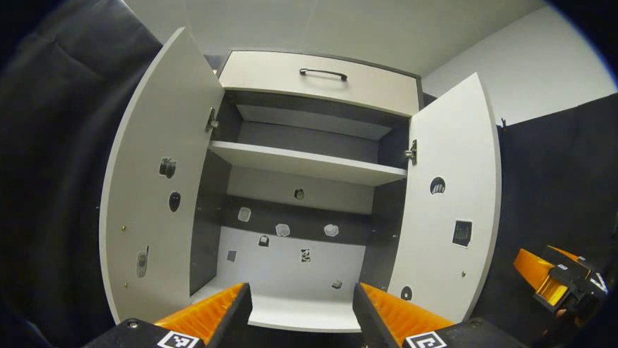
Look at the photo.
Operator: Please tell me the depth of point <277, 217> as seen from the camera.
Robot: 68.8 centimeters, roughly.
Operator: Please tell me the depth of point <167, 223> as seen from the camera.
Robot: 32.3 centimeters, roughly.
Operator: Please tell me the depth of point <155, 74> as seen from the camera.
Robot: 22.6 centimeters, roughly.
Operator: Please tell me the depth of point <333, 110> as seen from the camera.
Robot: 56.1 centimeters, roughly.
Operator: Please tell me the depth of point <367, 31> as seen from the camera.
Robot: 151.2 centimeters, roughly.
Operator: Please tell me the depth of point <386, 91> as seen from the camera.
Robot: 51.1 centimeters, roughly.
